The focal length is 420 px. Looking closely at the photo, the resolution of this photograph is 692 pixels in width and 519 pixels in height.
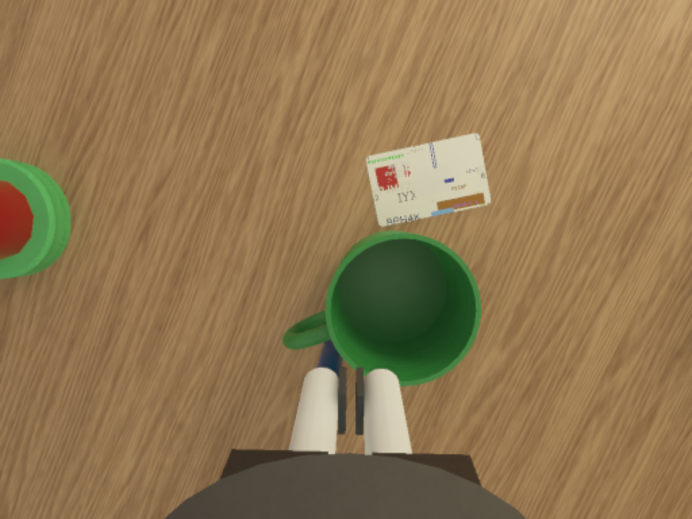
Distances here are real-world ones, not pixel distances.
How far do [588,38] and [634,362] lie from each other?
245 mm

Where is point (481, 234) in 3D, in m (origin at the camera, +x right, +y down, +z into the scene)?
(0.103, -0.019, 0.317)

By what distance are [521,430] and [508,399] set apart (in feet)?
0.09

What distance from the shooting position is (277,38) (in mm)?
309

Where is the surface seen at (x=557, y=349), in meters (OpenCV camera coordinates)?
(0.164, 0.070, 0.322)

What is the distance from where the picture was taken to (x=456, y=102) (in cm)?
30.9

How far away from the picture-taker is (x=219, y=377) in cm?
33.3

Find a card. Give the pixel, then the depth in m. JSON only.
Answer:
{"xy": [429, 180], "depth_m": 0.314}

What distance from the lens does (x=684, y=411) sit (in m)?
0.32

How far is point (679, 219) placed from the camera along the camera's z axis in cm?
31.1

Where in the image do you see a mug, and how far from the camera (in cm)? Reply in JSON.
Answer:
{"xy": [398, 308], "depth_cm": 32.0}

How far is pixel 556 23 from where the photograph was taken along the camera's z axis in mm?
302

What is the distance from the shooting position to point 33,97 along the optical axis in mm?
319

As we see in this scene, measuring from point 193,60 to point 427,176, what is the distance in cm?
19.6

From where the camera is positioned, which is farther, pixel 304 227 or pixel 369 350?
pixel 304 227

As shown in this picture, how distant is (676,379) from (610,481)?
3.78 inches

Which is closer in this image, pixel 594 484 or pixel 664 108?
pixel 664 108

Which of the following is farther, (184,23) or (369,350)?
(184,23)

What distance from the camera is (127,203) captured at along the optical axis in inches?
12.74
